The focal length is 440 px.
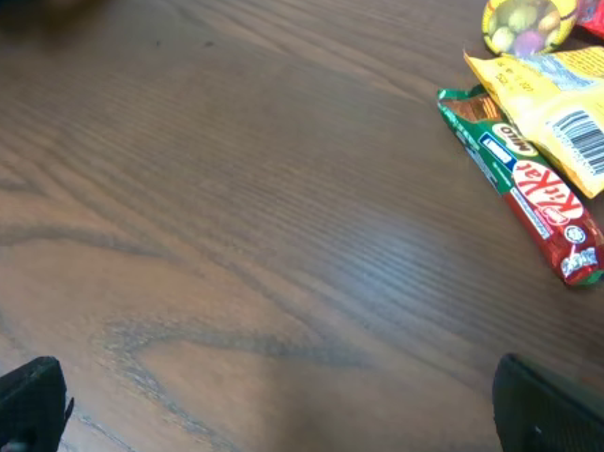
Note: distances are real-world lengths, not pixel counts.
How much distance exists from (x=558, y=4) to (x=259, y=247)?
242mm

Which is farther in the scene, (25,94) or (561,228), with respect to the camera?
(25,94)

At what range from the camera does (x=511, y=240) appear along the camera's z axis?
0.239 meters

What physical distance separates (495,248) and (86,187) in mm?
223

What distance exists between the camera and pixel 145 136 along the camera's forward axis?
263mm

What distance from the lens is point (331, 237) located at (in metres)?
0.232

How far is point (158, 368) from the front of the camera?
0.620 ft

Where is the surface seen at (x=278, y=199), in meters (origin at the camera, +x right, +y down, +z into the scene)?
(-0.013, -0.015, 0.244)

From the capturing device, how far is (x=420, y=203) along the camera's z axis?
249mm

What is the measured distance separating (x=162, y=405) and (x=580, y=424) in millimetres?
156

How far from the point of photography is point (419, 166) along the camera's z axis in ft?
0.864

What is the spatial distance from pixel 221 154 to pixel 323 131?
6.5cm

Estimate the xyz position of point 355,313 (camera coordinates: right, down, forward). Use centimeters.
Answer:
(2.5, 4.1, 20.9)

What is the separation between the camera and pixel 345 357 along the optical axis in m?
0.198

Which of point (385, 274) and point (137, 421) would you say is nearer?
point (137, 421)

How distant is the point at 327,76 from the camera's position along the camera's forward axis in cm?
30.4

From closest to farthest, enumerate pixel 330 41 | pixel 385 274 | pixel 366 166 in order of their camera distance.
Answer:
pixel 385 274
pixel 366 166
pixel 330 41
